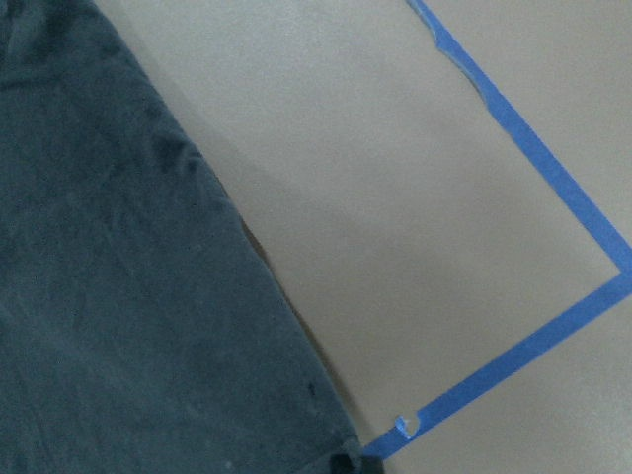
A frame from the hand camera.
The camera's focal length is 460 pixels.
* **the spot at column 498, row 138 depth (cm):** 22.0
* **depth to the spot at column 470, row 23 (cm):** 22.6
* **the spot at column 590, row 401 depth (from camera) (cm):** 20.3
